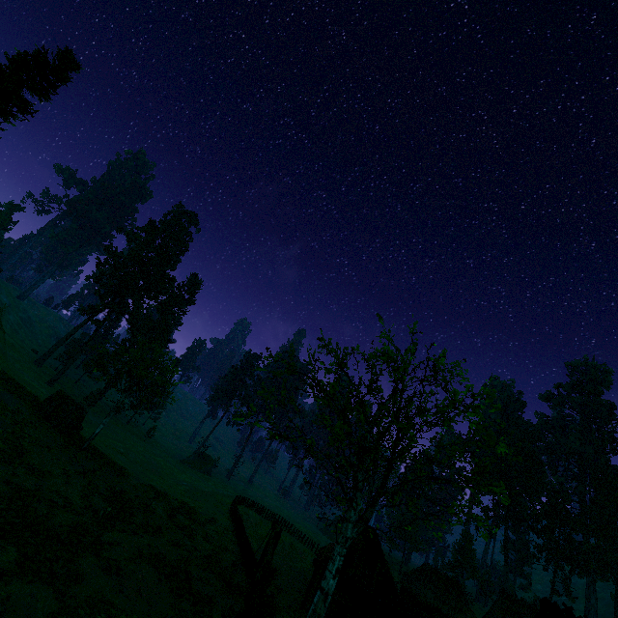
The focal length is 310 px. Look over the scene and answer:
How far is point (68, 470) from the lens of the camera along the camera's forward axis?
20562 millimetres

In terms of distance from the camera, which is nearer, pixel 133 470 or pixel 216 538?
pixel 216 538

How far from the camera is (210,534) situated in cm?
2677

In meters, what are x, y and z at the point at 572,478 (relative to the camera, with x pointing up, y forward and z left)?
(-37.09, 67.62, -57.59)

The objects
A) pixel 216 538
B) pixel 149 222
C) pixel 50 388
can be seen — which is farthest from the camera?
pixel 149 222

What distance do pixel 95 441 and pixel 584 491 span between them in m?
91.3

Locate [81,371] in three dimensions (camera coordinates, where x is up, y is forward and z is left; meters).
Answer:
(-15.80, 78.38, 57.68)

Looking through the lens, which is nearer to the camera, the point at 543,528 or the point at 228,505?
the point at 228,505

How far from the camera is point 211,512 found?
112 feet

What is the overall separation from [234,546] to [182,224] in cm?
6081

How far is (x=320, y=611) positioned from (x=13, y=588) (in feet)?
37.0

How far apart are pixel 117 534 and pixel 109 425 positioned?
44.3 meters

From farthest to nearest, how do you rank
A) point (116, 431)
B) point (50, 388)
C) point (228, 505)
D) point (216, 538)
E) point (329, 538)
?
point (329, 538), point (116, 431), point (50, 388), point (228, 505), point (216, 538)

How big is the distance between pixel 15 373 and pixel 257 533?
33.1 metres

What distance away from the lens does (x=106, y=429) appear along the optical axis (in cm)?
4725

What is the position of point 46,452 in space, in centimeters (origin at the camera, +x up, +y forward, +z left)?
(-956, 2061, 1749)

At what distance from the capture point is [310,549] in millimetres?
46719

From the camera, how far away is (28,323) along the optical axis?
75688 mm

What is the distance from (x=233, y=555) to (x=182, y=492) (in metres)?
14.9

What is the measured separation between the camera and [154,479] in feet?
123

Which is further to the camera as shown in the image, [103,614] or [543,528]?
[543,528]

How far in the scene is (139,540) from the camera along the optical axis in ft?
59.0

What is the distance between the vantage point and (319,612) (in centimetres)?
1318
